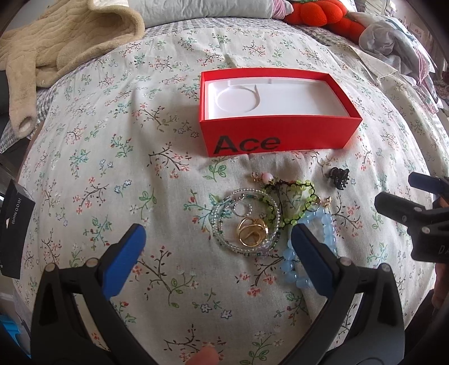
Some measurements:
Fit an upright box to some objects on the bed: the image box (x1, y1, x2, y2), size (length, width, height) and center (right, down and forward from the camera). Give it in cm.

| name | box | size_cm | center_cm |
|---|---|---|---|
| black hair claw clip | [329, 167, 350, 190] | [2.5, 1.7, 2.8] | [12.7, -0.2, 16.5] |

